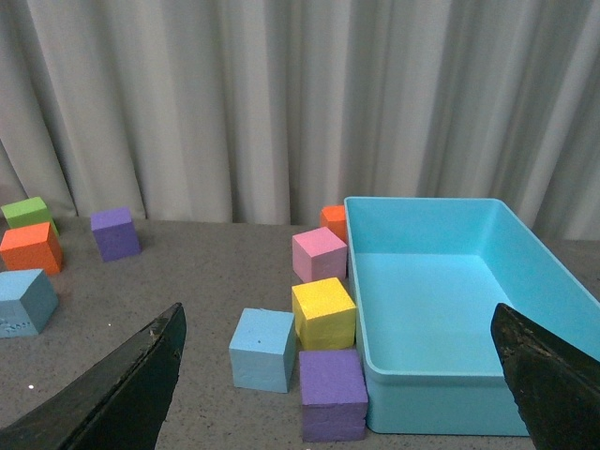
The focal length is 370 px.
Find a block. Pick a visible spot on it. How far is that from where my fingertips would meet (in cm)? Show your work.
Where the fingertips would meet: pixel (329, 313), depth ≈ 10.0 cm
Block: pixel (263, 341), depth ≈ 38.4 cm
Ahead = object depth − fingertip depth = 38.4 − 10.0 = 28.4 cm
Right of the fingertips ≈ -4.6 cm
Down from the fingertips ≈ 9.3 cm
Straight-line distance = √(ahead² + right² + down²) = √(28.4² + (-4.6)² + 9.3²) = 30.2 cm
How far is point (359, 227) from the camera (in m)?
0.605
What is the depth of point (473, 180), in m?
0.657
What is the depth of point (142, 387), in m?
0.077
